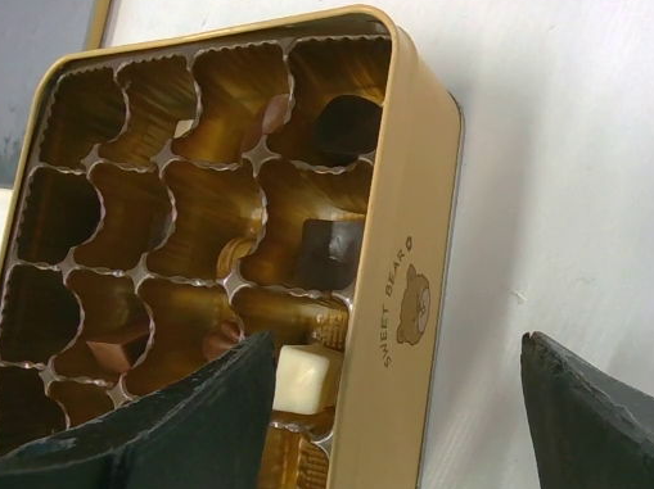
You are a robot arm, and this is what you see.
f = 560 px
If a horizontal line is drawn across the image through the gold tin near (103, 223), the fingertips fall below it.
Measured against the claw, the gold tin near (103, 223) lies left.
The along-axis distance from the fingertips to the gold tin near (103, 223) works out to 7.8 cm.
